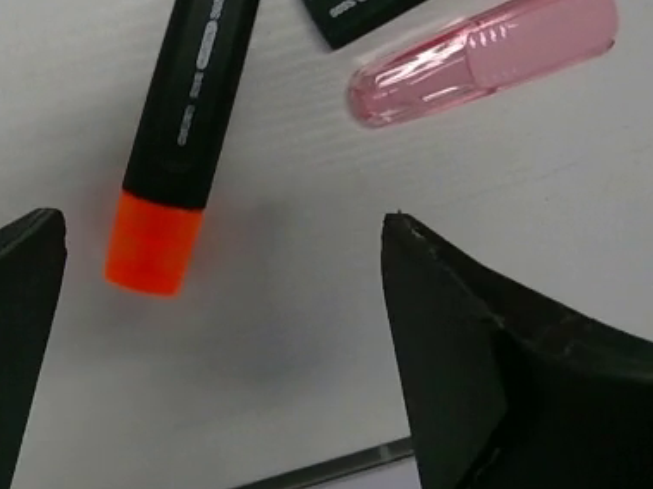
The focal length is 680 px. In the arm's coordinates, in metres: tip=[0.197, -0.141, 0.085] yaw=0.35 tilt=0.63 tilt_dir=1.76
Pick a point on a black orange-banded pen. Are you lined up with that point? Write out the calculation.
Black orange-banded pen: at (200, 59)
Where the gripper would land if lowered vertically: (205, 152)
Gap right in the image: about -0.001 m
Gap up in the image: about 0.028 m
Image right, in the arm's axes = (cos(yaw), sin(yaw)) = (cos(0.35), sin(0.35)) = (0.939, 0.343)
Image up, in the arm's axes = (-sin(yaw), cos(yaw)) = (-0.343, 0.939)
Move = gap right * image right + gap up * image up = -0.001 * (0.939, 0.343) + 0.028 * (-0.343, 0.939) = (-0.011, 0.026) m
Goal = tip + move = (0.197, -0.141) + (-0.011, 0.026) = (0.186, -0.115) m
Distance to move = sqrt((-0.011)^2 + 0.026^2) = 0.028 m
Lined up (within 0.02 m)? 0.028 >= 0.02, so no
